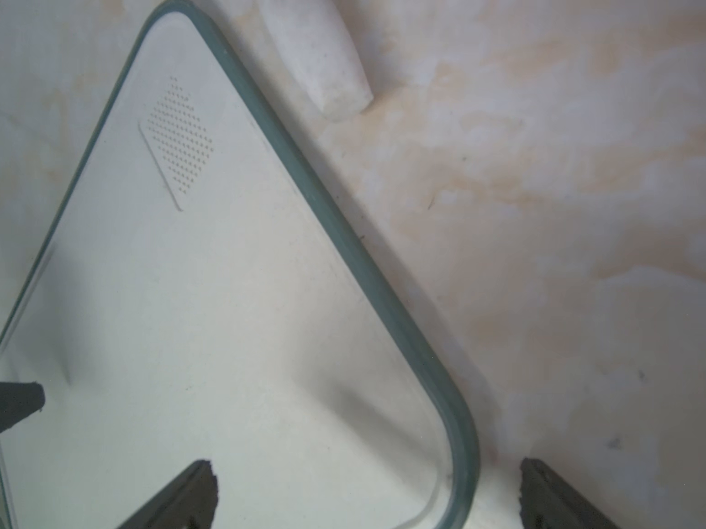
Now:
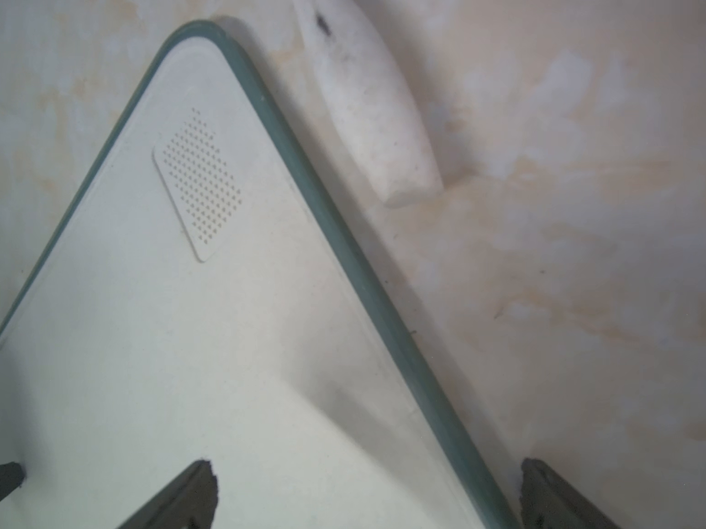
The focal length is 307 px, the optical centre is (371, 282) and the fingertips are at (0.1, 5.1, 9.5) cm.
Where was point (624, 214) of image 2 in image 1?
[525, 93]
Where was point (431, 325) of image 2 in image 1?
[376, 227]
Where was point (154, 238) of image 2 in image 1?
[142, 198]
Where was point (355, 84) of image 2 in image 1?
[291, 11]
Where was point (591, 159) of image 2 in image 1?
[495, 52]
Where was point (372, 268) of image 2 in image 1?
[325, 188]
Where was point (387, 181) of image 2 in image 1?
[321, 89]
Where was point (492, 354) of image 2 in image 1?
[429, 242]
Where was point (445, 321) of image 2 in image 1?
[388, 221]
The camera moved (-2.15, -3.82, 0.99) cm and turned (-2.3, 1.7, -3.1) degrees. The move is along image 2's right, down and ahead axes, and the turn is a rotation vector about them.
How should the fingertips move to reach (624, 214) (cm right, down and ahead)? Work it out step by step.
Match in image 1: (525, 93)
Lens distortion: small, but non-square pixels can throw off triangulation
Depth by eye ≈ 8.5 cm
Right of the camera = (x − centre x) × depth / focal length = (624 − 371) × 8.5 / 307 = 7.0 cm
Down from the camera = (y − centre y) × depth / focal length = (214 − 282) × 8.5 / 307 = -1.9 cm
Offset = (right, down, depth) − fingertips = (7.0, -1.9, 8.5) − (0.1, 5.1, 9.5) = (6.9, -7.0, -1.0) cm
Would the fingertips close on that exact spot? no
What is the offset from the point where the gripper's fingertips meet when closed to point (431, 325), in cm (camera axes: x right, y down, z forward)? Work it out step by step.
Match in image 1: (376, 227)
Lens distortion: small
Corrected for the turn = (376, 227) rotated by (2.3, -1.7, 3.1) degrees = (370, 214)
Parallax in y = 214 − 325 = -111 px
Pixels from centre = 214 − 282 = -68 px
Depth = (focal length × move down − pixels from centre × move ahead) / parallax = (307 × (-3.82) − (-68) × 0.99) / (-111) = (-1172.74 − (-67.32)) / (-111) = -1105.42 / (-111) = 10.0 cm
Right of the camera = (x − centre x) × depth / focal length = (431 − 371) × 10.0 / 307 = 2.0 cm
Down from the camera = (y − centre y) × depth / focal length = (325 − 282) × 10.0 / 307 = 1.4 cm
Offset = (right, down, depth) − fingertips = (2.0, 1.4, 10.0) − (0.1, 5.1, 9.5) = (1.9, -3.7, 0.5) cm
Would the fingertips close on that exact spot? no
